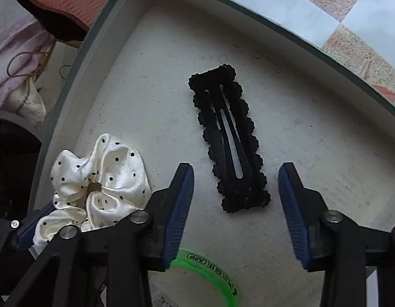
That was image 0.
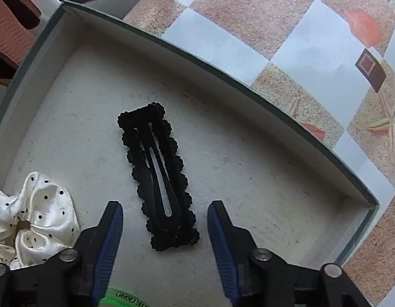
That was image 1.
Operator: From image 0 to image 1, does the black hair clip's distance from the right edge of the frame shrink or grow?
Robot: Grow.
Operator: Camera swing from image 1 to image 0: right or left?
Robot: Left.
